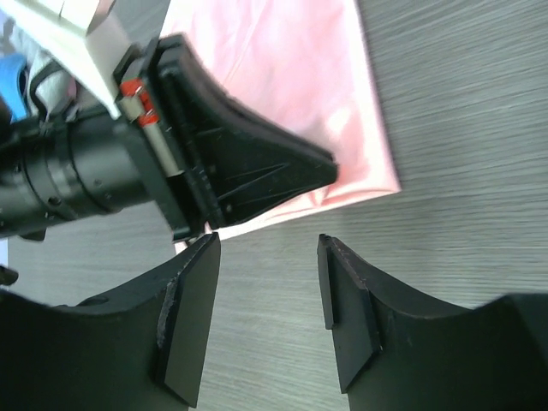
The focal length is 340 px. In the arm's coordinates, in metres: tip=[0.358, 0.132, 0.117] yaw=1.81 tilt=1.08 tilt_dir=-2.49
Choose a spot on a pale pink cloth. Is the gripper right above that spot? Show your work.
Pale pink cloth: at (292, 59)
Spot straight below the gripper: (358, 239)
Error right in the picture ≈ -0.049 m
Error up in the picture ≈ 0.138 m
Picture right, in the arm's axes = (cos(yaw), sin(yaw)) = (cos(1.81), sin(1.81)) = (-0.237, 0.972)
Picture up, in the arm's axes = (-sin(yaw), cos(yaw)) = (-0.972, -0.237)
Move = error right · picture right + error up · picture up = -0.049 · (-0.237, 0.972) + 0.138 · (-0.972, -0.237) = (-0.123, -0.080) m
Target = tip + move = (0.358, 0.132) + (-0.123, -0.080) = (0.235, 0.052) m
Distance to move = √((-0.123)² + (-0.080)²) = 0.147 m
Lined up (within 0.02 m)? 0.147 ≥ 0.02, so no
